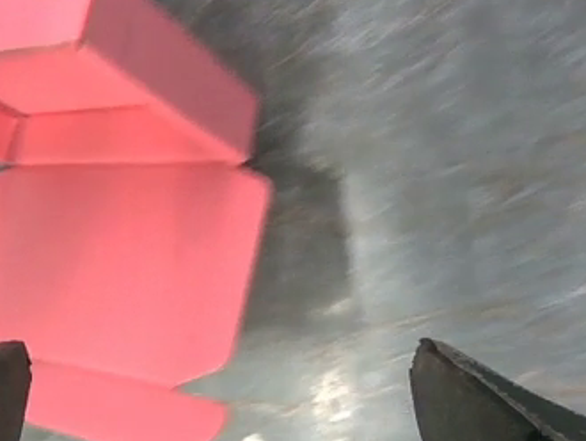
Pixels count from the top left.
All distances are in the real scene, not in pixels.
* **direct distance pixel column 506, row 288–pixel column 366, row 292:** 48 mm
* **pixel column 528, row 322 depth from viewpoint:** 233 mm
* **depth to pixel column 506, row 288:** 235 mm
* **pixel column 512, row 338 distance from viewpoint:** 235 mm
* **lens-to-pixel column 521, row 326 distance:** 234 mm
